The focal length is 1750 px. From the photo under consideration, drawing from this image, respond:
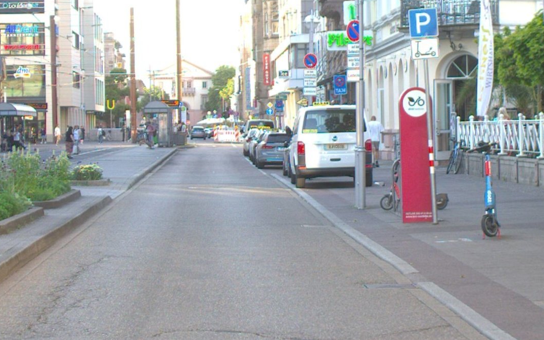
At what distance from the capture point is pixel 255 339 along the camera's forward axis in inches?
511

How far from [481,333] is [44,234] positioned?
10.3 meters

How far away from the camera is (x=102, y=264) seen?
65.2ft

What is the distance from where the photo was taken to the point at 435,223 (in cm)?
2674

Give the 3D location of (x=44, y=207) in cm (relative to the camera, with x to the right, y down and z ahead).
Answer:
(-348, 56, 2667)

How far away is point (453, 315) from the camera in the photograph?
1460cm

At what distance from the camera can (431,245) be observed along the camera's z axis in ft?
75.2

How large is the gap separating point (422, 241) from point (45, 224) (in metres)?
5.29

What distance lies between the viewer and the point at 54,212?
86.4 ft

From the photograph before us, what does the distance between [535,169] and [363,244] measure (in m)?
16.8

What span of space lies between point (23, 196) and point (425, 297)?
11.0m

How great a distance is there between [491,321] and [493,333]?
750mm

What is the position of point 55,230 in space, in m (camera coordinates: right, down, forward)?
(-2.95, 0.82, 23.83)

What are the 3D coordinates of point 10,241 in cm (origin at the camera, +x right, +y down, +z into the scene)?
(-323, 88, 2157)

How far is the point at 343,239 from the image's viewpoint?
82.1 feet

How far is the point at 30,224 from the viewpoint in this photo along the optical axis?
23.1m

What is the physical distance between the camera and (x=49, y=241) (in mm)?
21500
